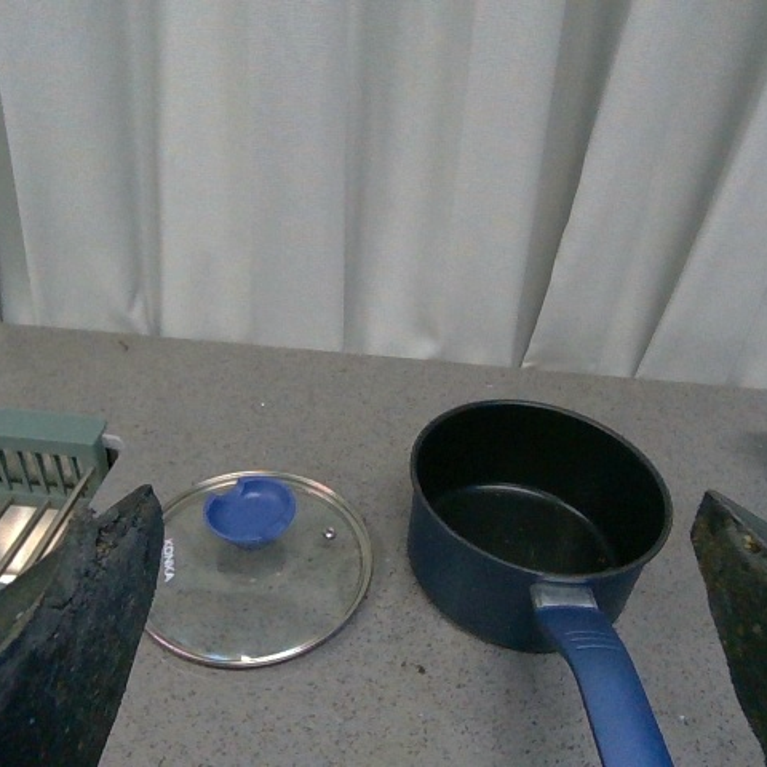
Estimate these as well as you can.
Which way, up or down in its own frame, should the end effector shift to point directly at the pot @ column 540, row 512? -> Down.
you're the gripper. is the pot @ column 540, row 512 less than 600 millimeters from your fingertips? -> Yes.
